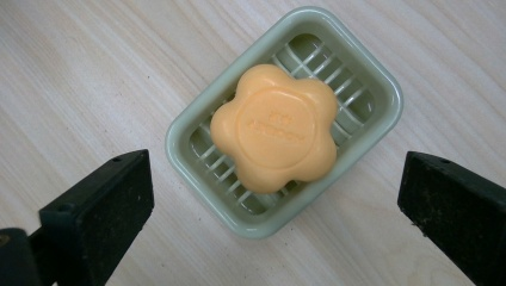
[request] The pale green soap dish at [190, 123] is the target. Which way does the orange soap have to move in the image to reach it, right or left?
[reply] Left.
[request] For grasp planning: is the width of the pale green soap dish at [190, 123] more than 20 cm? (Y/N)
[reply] N.
